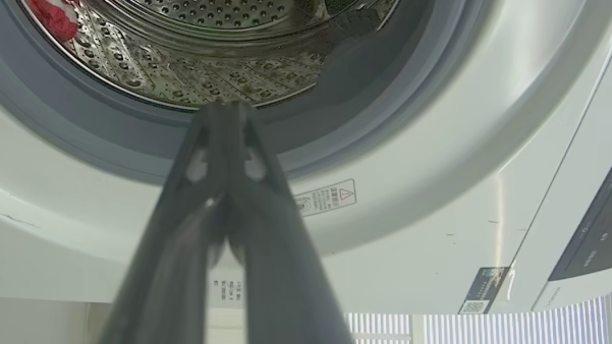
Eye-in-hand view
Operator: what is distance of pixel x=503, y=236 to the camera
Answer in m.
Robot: ~0.410 m
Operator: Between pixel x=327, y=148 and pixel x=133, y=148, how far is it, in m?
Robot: ~0.150 m
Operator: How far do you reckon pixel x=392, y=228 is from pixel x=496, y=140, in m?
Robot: ~0.100 m
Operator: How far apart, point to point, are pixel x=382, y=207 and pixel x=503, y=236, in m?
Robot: ~0.093 m
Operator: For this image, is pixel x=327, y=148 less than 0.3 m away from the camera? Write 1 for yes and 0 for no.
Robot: 0
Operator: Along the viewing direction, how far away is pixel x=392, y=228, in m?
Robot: ~0.405 m
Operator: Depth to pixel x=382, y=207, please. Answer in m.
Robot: ~0.400 m
